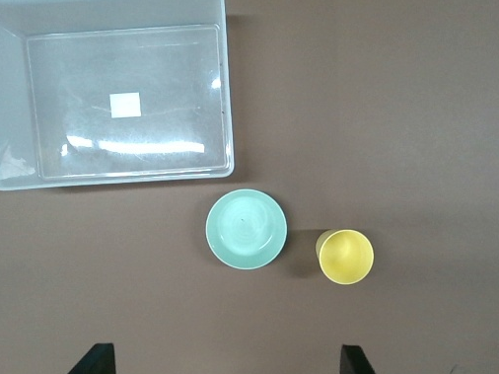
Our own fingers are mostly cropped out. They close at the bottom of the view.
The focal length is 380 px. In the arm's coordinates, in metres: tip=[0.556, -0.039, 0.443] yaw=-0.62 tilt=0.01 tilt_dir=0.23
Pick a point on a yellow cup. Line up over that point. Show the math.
Yellow cup: at (343, 251)
Spot straight below the gripper: (243, 240)
Error right in the picture ≈ 0.151 m
Error up in the picture ≈ -0.016 m
Picture right, in the arm's axes = (cos(yaw), sin(yaw)) = (cos(-0.62), sin(-0.62)) = (0.814, -0.581)
Picture up, in the arm's axes = (-sin(yaw), cos(yaw)) = (0.581, 0.814)
Move = error right × picture right + error up × picture up = 0.151 × (0.814, -0.581) + (-0.016) × (0.581, 0.814) = (0.114, -0.101) m
Target = tip + move = (0.556, -0.039) + (0.114, -0.101) = (0.670, -0.140) m
Length of the move = √(0.114² + (-0.101)²) = 0.152 m
Lined up to begin with (within 0.02 m)? 0.152 ≥ 0.02, so no
